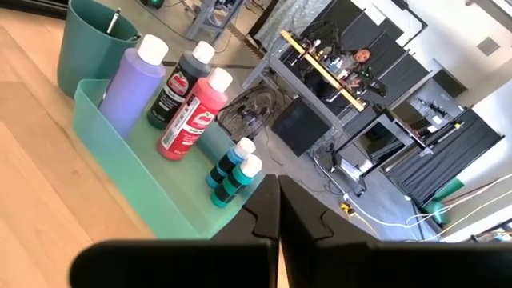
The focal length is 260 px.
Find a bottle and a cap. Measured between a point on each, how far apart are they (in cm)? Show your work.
Bottle: pixel (193, 67), depth ≈ 38.8 cm
Cap: pixel (154, 48), depth ≈ 29.0 cm
Offset across the image ≈ 2.2 cm
Depth offset = 38.8 − 29.0 = 9.8 cm
Total distance = √(offset across the image² + depth offset²) = √(2.2² + 9.8²) = 10.0 cm
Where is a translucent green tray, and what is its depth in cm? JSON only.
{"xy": [164, 178], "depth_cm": 38.6}
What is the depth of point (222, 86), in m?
0.362
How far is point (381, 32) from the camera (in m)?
4.296
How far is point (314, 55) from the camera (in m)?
3.001
